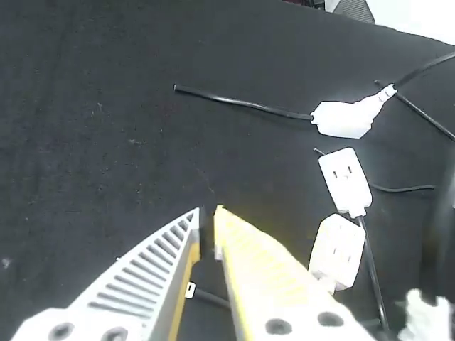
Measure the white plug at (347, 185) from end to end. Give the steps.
Physical span ≈ 5.5 cm
Edges: (335, 152), (359, 216)
Span in the image = √((359 - 335)² + (216 - 152)²) = 68 px
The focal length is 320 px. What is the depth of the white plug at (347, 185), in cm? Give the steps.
Depth = focal length × physical span / span in the image = 320 × 5.5 / 68 = 25.9 cm
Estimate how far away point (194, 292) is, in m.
0.211
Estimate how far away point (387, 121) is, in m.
0.344
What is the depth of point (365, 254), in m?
0.258
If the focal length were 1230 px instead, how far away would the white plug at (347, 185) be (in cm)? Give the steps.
Depth = focal length × physical span / span in the image = 1230 × 5.5 / 68 = 99.5 cm
